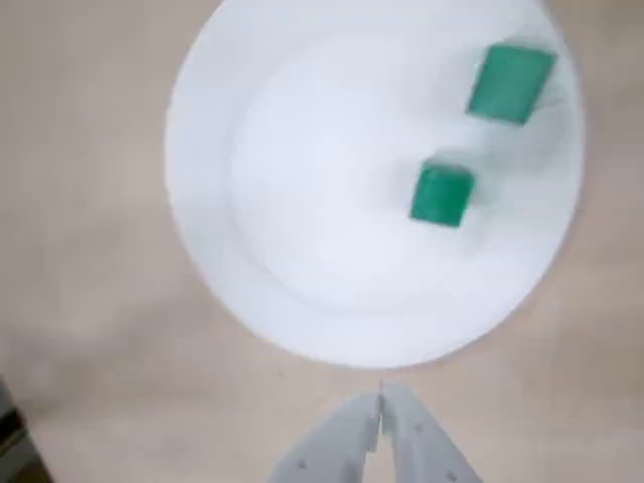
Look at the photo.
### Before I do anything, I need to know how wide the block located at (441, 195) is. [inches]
Around 0.9 inches, I'd say.

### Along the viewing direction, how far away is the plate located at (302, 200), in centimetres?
Depth: 17.6 centimetres.

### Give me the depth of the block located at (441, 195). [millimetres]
The depth is 149 millimetres.

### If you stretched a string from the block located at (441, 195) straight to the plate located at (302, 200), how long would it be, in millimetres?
Somewhere around 65 millimetres.

